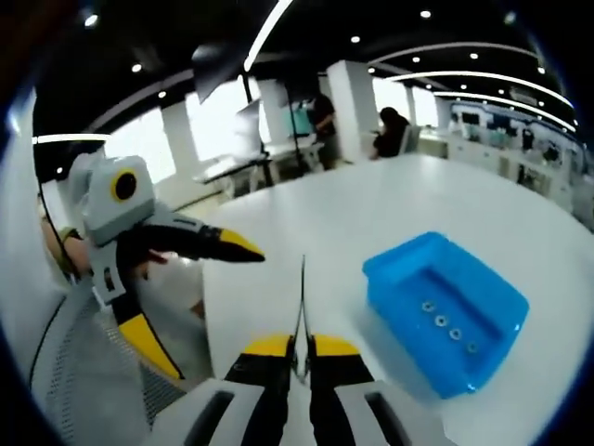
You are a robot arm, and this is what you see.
Tell me the distance between the camera and the spot at pixel column 346, row 351. In millimetres, please. No need to be exact. Use a full sentence. From the viewpoint of this photo, the spot at pixel column 346, row 351 is 80 mm away.
What distance is the white table at column 371, row 214 from the camera at? In millimetres, please. No need to be exact. Use a full sentence. The white table at column 371, row 214 lies at roughly 401 mm from the camera.
What's the straight distance from the white table at column 371, row 214 over to the spot at pixel column 377, row 184? In millimetres, please. No need to be exact. Use a full sentence. A string stretched from the white table at column 371, row 214 to the spot at pixel column 377, row 184 would measure 216 mm.
what's the real distance the spot at pixel column 346, row 351 to the spot at pixel column 339, row 84
In millimetres, please. No need to be exact. Use a full sentence. The Euclidean distance from the spot at pixel column 346, row 351 to the spot at pixel column 339, row 84 measures 4360 mm.
